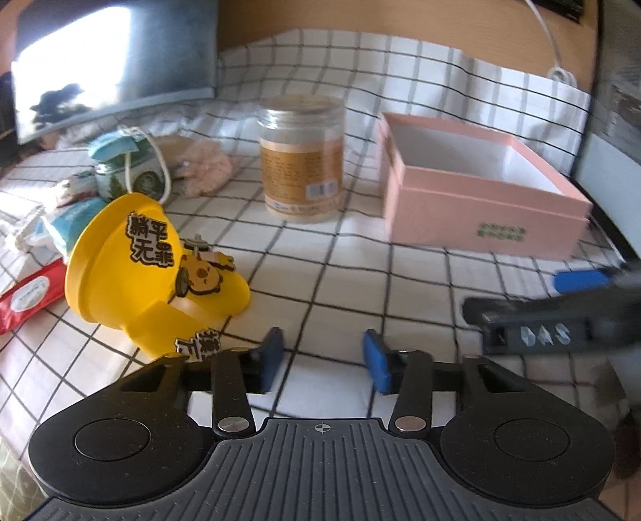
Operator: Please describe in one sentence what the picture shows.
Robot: A black gripper faces a surface covered with a white grid-patterned cloth, on which a yellow cup-like object lies on its side near a clear-lidded jar, an open pink box and several small items, with a screen in the background.
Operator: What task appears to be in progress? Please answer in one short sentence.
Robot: The gripper may be about to handle an item on the cloth-covered surface, but the exact task is unclear.
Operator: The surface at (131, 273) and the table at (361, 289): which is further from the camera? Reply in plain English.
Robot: The table at (361, 289), I'd say.
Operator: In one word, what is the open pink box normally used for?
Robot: Storage
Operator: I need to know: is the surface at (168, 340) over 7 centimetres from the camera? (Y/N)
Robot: Y
